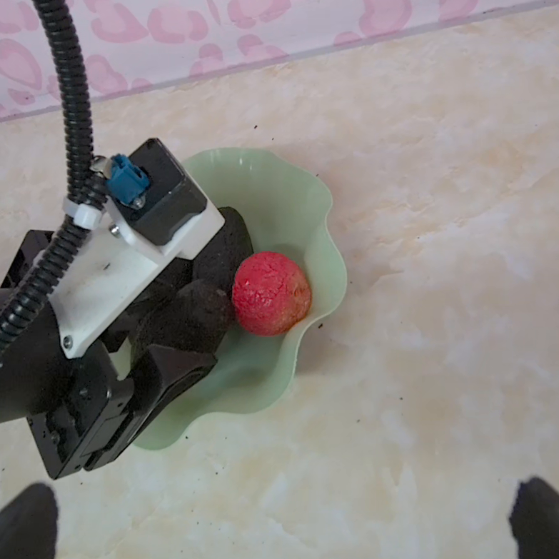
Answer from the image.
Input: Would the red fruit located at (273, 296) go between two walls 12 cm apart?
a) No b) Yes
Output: b
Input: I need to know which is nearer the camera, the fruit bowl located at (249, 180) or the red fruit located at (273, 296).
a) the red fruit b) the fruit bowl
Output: a
